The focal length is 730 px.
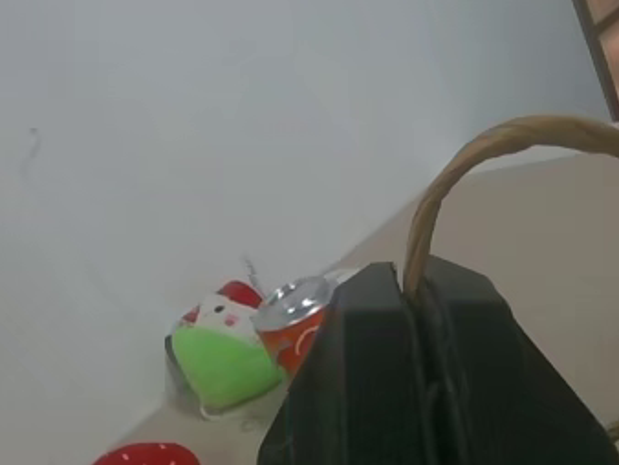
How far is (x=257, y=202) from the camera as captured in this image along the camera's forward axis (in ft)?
2.430

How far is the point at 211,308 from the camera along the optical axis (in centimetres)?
59.6

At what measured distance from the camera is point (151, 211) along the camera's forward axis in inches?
26.06

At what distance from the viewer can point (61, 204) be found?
2.012 ft

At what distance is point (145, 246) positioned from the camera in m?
0.654

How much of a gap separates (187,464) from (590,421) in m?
0.422

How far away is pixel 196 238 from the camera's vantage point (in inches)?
27.10

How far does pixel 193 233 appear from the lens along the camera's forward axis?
686 millimetres

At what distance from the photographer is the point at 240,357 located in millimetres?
555

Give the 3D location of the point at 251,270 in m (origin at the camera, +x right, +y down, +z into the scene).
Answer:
(-0.056, 0.037, 0.722)

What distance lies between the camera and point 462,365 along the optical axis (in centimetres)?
6.8

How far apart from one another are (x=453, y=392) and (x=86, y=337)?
0.581 metres

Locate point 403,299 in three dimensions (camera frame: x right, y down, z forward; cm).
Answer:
(1.1, 0.8, 8.2)

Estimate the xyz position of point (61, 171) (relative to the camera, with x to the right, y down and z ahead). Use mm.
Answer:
(-206, -51, 618)
